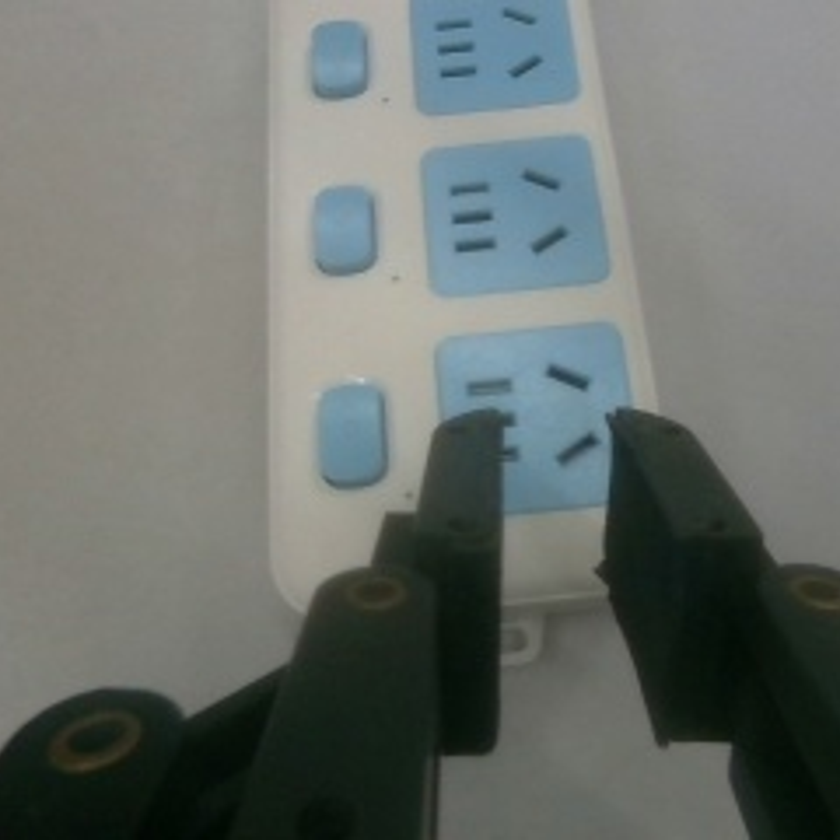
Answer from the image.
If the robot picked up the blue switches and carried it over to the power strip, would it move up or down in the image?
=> up
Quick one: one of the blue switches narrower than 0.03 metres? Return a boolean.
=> True
